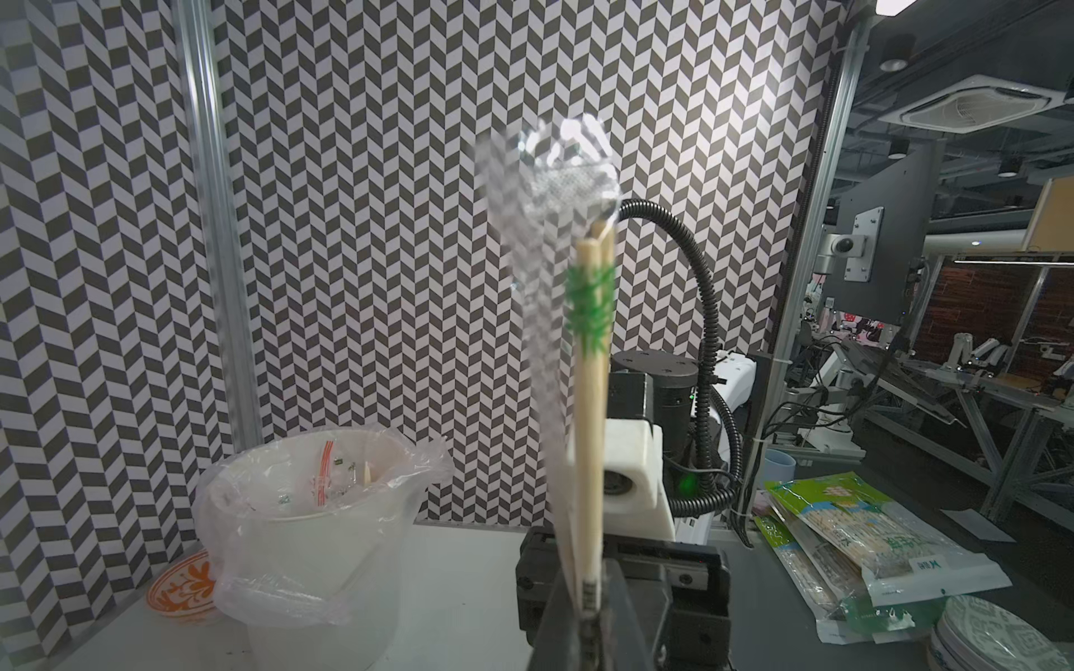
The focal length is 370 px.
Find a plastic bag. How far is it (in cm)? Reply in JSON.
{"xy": [300, 537], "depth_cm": 35.9}
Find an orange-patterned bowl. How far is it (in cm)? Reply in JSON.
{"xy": [180, 592], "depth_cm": 48.0}
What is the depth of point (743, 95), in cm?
61.6
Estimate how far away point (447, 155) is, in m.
0.600
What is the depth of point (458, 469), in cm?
74.0
